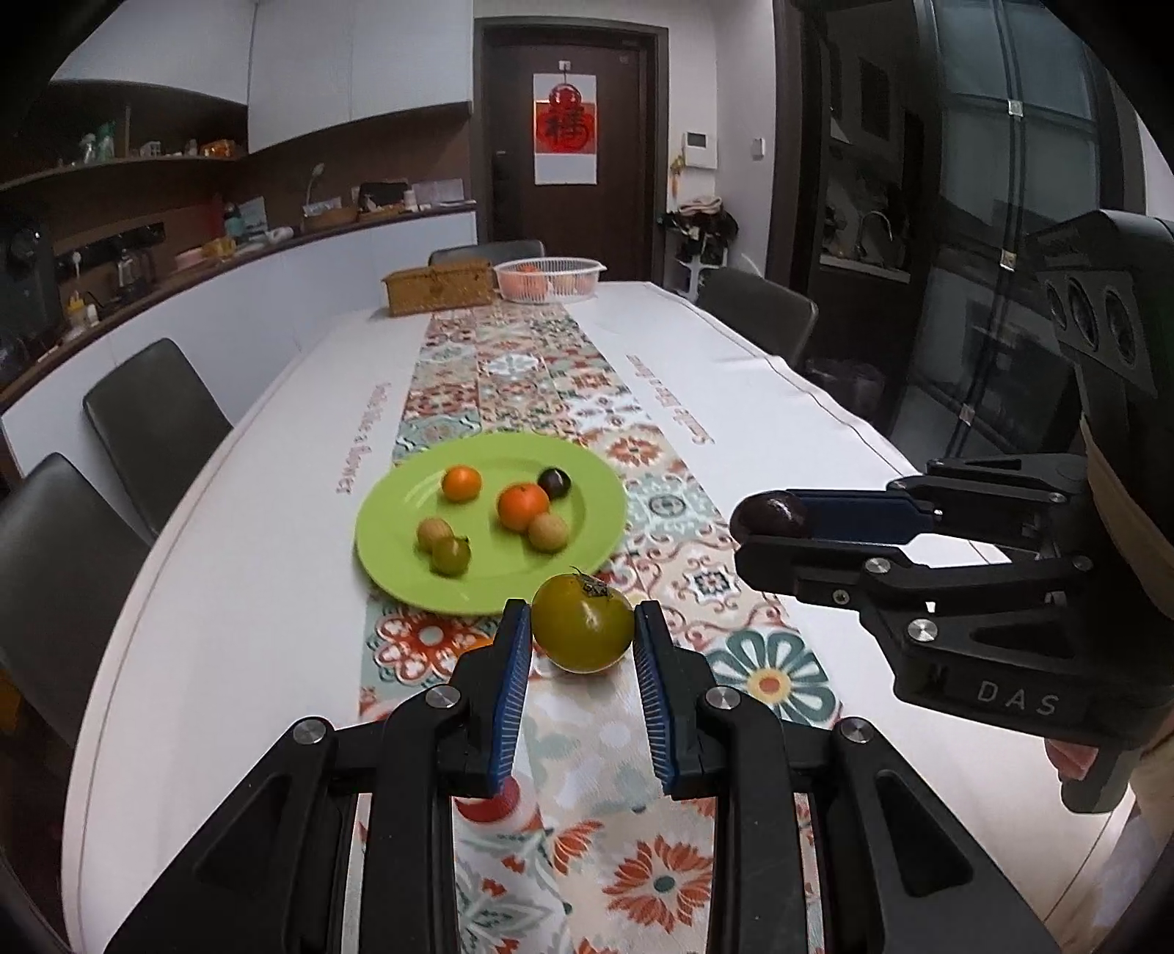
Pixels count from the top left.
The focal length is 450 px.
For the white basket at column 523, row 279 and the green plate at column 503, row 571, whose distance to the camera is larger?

white basket

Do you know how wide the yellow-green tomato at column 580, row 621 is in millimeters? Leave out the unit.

29

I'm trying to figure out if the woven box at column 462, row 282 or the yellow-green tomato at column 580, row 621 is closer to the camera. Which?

yellow-green tomato

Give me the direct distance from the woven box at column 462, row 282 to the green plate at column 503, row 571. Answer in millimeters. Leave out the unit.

846

